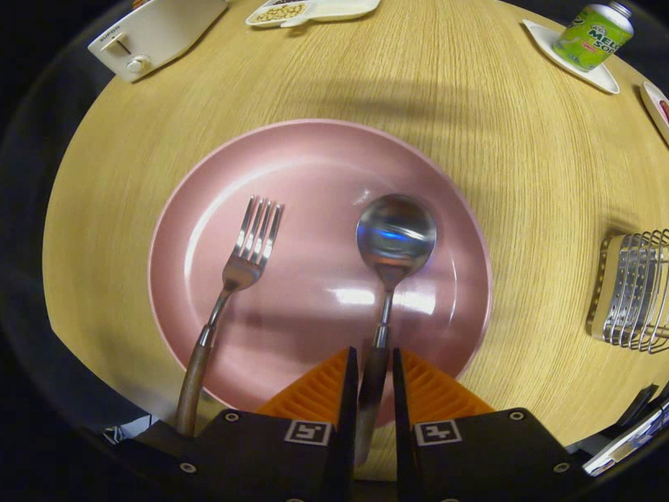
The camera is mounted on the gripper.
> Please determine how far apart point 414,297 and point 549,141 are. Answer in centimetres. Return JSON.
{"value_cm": 18.4}
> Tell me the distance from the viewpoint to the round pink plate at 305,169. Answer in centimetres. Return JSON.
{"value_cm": 16.8}
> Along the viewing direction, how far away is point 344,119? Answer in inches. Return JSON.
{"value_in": 7.0}
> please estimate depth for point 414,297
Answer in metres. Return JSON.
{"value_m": 0.156}
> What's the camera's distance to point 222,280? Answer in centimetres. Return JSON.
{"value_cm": 17.1}
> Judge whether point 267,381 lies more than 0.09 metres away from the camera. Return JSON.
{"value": true}
